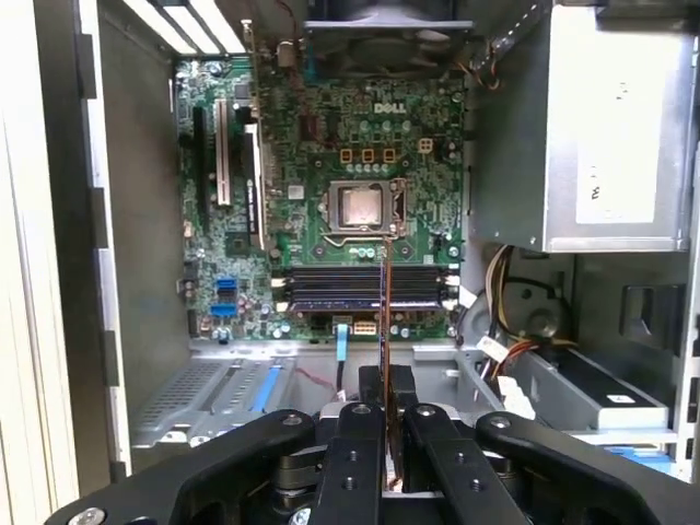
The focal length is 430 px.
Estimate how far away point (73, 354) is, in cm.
23.1
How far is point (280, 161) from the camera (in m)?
0.37
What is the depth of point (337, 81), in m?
0.36
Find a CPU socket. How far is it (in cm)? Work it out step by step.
Location: (363, 208)
Edges: (324, 208), (405, 207)
Apparent span = √((405 − 324)² + (208 − 207)²) = 81 px
Actual span ≈ 7.0 cm
Distance from the camera = focal length × actual span ÷ apparent span = 430 × 7.0 ÷ 81 = 37.2 cm
